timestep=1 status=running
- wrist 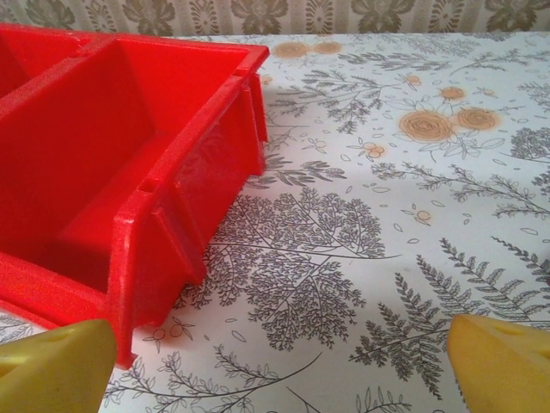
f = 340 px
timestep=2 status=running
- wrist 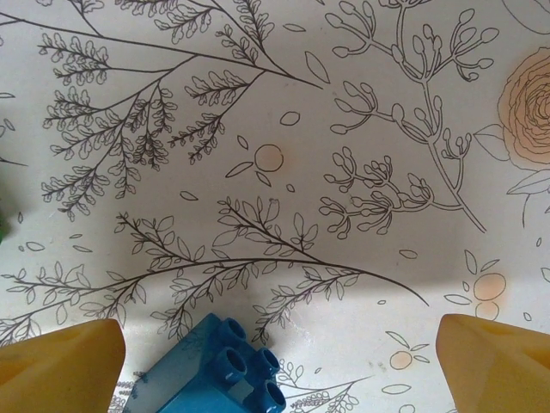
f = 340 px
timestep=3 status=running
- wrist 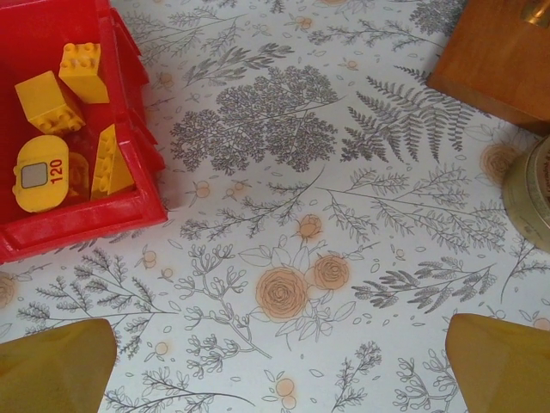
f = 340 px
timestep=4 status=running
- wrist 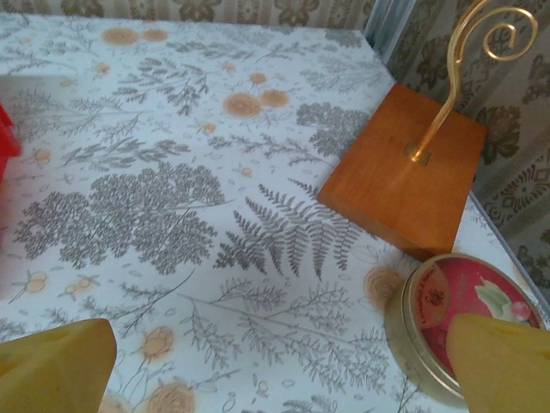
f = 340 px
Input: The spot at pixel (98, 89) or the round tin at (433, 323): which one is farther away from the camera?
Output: The spot at pixel (98, 89)
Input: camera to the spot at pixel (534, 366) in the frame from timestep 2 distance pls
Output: 6.3 cm
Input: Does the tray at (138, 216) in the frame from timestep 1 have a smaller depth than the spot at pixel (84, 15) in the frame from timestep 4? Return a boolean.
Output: True
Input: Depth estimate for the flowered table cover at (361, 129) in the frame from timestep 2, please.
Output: 10.7 cm
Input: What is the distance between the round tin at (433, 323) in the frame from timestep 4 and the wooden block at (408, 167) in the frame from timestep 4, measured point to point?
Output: 16.5 cm
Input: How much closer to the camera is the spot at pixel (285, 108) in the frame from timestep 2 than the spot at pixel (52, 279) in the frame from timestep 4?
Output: 12.5 cm
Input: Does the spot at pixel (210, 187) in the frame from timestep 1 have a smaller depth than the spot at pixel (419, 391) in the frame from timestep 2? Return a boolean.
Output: False
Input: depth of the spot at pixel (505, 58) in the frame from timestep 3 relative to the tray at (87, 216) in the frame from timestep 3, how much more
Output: 6.2 cm
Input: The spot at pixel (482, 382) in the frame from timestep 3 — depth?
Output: 8.0 cm
